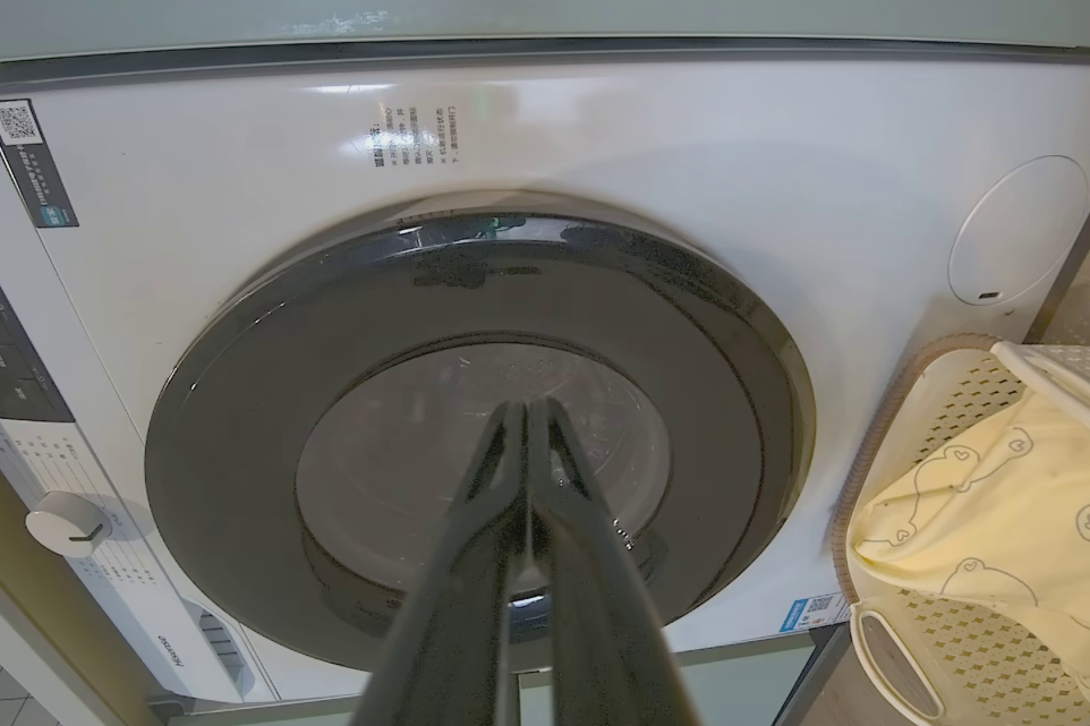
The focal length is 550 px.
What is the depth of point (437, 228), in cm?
26.8
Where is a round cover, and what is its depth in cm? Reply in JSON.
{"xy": [1018, 231], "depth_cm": 37.1}
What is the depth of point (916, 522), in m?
0.425
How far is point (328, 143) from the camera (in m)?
0.280
